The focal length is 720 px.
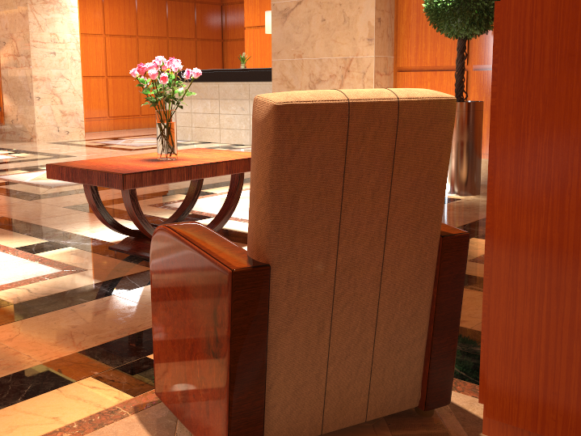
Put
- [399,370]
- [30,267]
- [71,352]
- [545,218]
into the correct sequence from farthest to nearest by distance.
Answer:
[30,267], [71,352], [399,370], [545,218]

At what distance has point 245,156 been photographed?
4.30m

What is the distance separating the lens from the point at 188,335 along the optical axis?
189 centimetres

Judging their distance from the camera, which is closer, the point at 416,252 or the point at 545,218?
the point at 545,218

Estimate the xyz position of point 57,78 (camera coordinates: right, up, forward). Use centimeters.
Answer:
(-394, 237, 1195)

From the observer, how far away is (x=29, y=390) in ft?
7.64

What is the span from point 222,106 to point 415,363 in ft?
30.8

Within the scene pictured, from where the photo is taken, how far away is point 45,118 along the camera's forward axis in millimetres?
11870

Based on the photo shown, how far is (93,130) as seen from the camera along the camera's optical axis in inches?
549

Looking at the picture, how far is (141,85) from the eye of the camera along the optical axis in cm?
404

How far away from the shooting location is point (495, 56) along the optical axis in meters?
1.27

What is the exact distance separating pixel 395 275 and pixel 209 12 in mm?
14852

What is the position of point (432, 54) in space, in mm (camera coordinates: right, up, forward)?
(1350, 1552, 6818)

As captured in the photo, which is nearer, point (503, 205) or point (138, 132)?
point (503, 205)

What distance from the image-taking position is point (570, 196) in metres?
1.18

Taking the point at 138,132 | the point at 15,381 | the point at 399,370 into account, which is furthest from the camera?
the point at 138,132

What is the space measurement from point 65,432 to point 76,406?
0.55ft

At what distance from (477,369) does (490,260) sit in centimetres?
129

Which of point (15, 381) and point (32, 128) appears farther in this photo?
point (32, 128)

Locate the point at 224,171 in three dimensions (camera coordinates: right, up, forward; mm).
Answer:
(-380, 264, 4083)

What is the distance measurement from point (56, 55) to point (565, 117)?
11857 mm

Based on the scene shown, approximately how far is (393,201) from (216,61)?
1489cm

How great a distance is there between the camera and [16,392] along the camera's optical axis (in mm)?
2310
